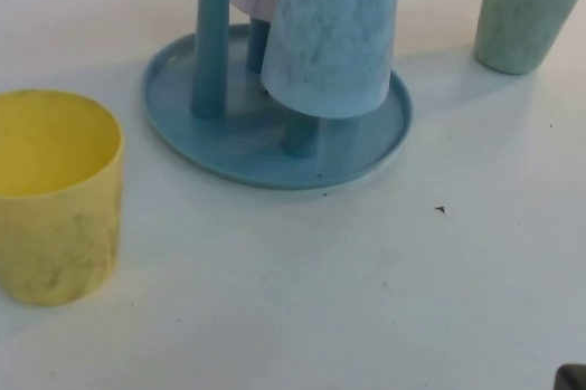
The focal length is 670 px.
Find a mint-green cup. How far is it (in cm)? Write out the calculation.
Location: (527, 17)
Opposite edges: (481, 7), (563, 23)
Span in the image = √((563 − 481)² + (23 − 7)²) = 84 px
Physical span ≈ 6.5 cm
Distance = focal length × physical span ÷ span in the image = 670 × 6.5 ÷ 84 = 51.8 cm
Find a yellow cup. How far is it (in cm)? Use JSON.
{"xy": [47, 195], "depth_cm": 27.3}
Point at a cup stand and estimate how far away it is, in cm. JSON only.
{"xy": [356, 150], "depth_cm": 46.2}
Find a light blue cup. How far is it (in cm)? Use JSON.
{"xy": [328, 38], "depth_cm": 35.3}
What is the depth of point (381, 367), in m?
0.343
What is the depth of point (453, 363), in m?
0.351
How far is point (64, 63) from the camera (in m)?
0.487
